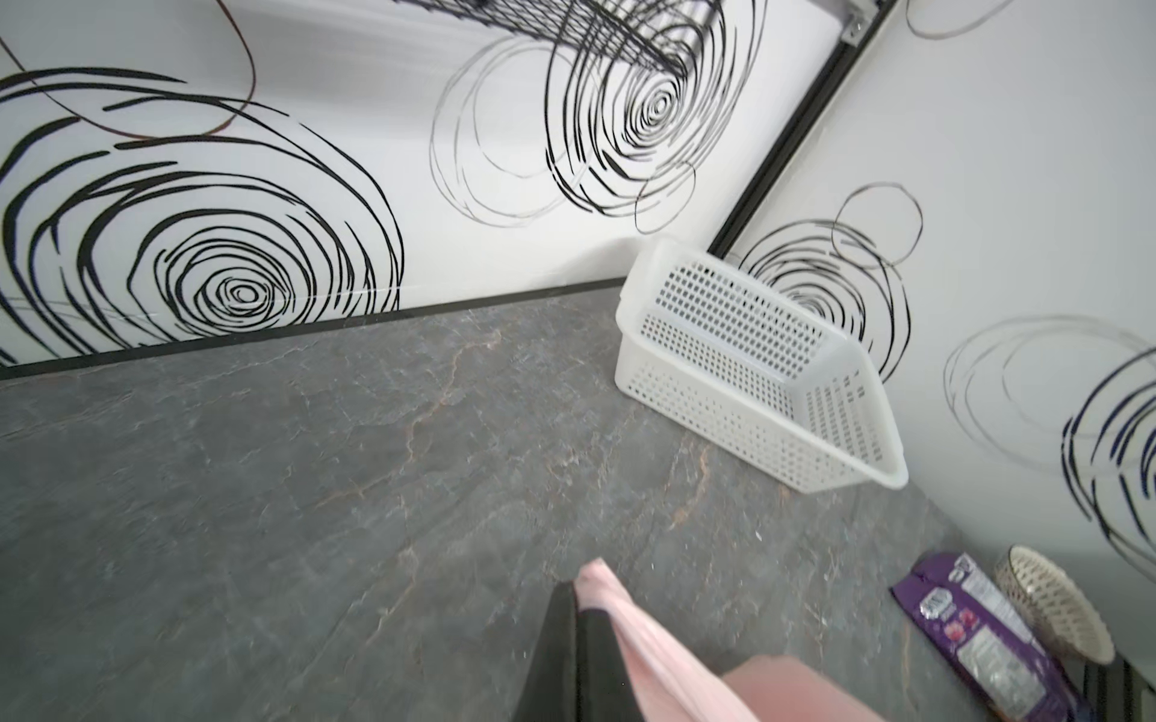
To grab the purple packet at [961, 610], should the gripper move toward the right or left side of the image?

right

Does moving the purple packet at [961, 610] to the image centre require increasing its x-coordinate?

no

